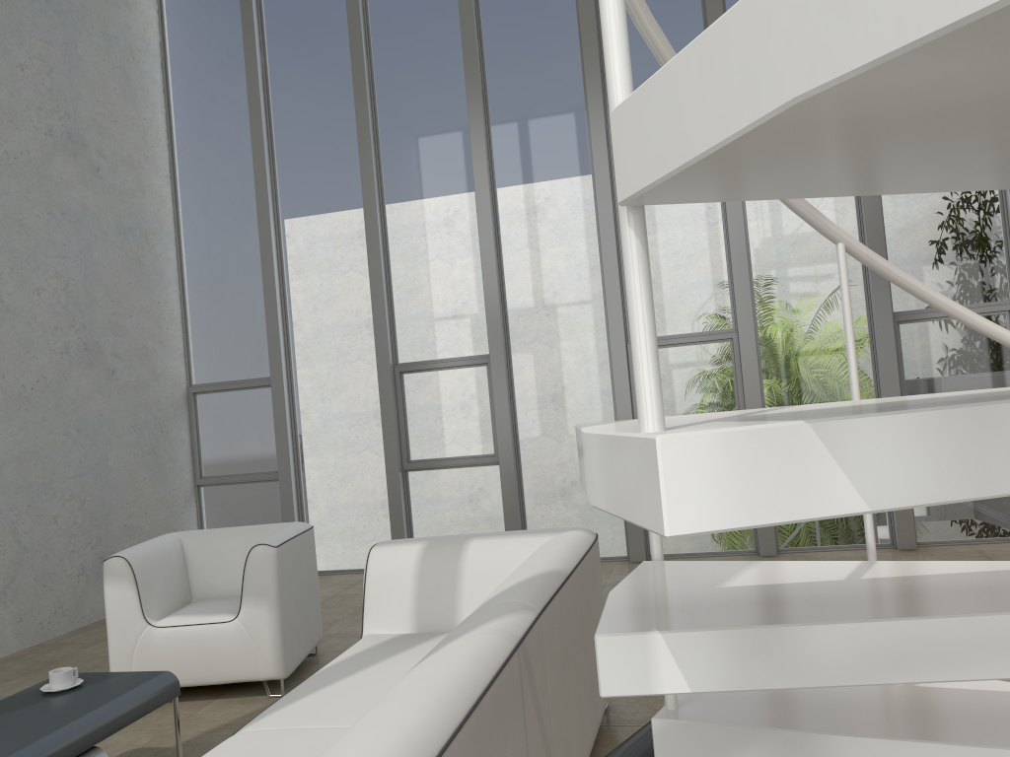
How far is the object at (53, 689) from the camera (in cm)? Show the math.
Endpoints: (40, 689), (83, 682)
True size ≈ 15.1 cm
Size in the image = √((83 - 40)² + (689 - 682)²) = 44 px
Focal length ≈ 870 px
Depth = focal length × true size / size in the image = 870 × 15.1 / 44 = 298.6 cm
